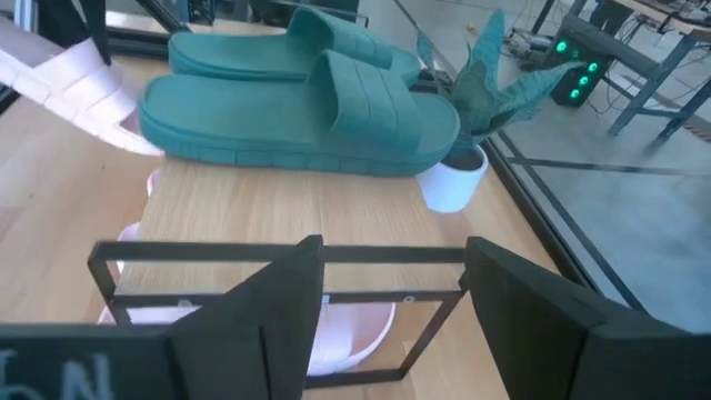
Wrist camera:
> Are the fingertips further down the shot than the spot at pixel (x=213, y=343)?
No.
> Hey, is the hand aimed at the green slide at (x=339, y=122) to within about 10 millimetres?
no
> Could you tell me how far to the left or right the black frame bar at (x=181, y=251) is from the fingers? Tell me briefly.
About 91 millimetres left.
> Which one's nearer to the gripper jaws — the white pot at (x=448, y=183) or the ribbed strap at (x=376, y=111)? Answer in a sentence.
The ribbed strap is the nearer one.
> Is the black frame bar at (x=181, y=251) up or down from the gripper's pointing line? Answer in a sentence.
It's down.
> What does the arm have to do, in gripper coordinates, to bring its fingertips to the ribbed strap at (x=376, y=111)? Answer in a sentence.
Shift 4 millimetres right, 24 millimetres up and 165 millimetres forward.
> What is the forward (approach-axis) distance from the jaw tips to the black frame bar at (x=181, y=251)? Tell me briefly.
52 millimetres along the approach axis.
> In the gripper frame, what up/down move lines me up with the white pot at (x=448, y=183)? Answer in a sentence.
In the gripper frame, the vertical correction needed to align with the white pot at (x=448, y=183) is 90 millimetres down.
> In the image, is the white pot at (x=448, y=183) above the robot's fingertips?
Yes.
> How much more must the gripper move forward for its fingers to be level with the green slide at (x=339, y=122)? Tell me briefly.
Close to 152 millimetres.
